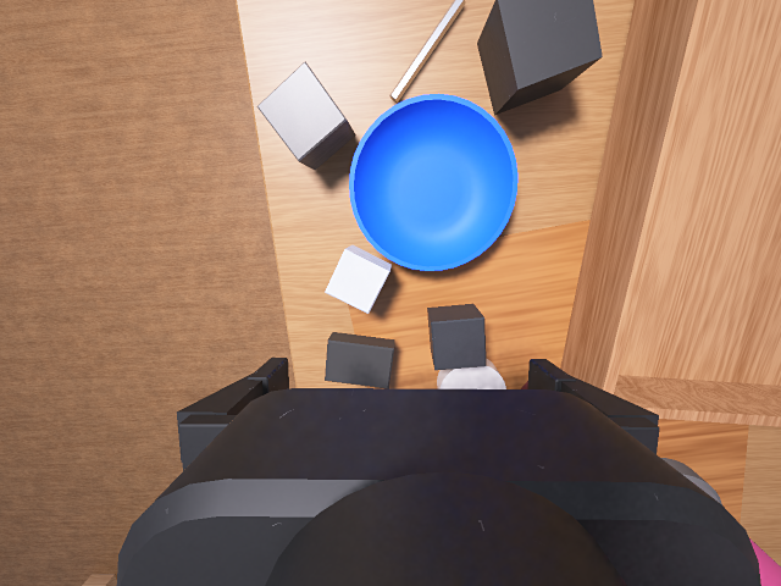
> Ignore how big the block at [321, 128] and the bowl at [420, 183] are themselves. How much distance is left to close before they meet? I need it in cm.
1 cm
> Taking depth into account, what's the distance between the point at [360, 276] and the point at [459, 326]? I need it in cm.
7 cm
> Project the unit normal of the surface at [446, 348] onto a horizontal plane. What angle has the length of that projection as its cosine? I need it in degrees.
90 deg
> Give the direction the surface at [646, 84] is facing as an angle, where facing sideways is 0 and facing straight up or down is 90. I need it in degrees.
0 deg
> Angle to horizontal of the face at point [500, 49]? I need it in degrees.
90 deg
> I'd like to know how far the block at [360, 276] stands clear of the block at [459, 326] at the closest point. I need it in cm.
4 cm
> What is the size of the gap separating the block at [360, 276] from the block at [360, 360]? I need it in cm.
3 cm
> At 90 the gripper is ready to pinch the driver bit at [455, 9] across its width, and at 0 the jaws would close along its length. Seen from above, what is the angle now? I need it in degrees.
52 deg
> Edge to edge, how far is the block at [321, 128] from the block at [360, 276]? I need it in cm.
6 cm
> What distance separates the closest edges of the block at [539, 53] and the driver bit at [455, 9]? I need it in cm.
2 cm
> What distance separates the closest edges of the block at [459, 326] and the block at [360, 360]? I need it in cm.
3 cm
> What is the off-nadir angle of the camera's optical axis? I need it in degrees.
14 deg
